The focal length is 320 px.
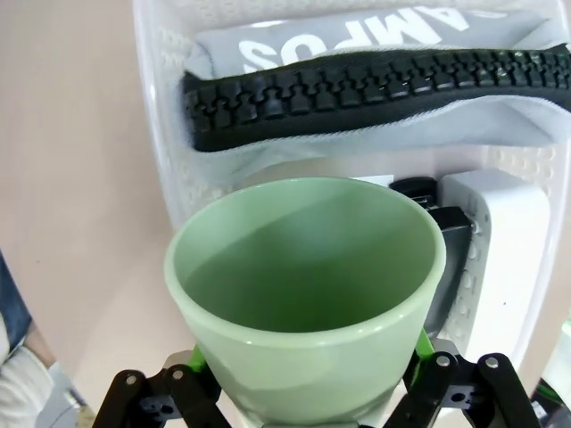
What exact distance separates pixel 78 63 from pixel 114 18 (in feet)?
0.127

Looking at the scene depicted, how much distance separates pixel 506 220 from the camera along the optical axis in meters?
0.147

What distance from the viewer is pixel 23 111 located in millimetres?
173

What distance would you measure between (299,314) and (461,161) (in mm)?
158

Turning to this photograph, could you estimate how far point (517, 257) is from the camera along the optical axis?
0.153 m

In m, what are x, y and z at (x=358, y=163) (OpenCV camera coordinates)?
(0.047, -0.036, 0.204)

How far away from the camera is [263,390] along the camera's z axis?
77mm

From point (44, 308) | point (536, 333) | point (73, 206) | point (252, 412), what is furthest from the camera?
point (536, 333)

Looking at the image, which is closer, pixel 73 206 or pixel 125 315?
pixel 73 206

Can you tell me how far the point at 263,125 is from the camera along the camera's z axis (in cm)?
9.9

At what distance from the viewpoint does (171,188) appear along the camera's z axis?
132 millimetres

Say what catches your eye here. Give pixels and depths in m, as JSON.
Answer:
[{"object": "cup", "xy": [303, 294], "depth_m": 0.138}]

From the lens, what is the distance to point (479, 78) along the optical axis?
87mm

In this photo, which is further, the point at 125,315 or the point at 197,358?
the point at 125,315

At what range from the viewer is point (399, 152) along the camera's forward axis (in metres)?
0.202

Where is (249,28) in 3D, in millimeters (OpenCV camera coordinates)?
(-21, -107, 159)

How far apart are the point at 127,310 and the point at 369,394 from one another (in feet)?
0.724

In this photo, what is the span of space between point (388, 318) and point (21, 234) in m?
0.283
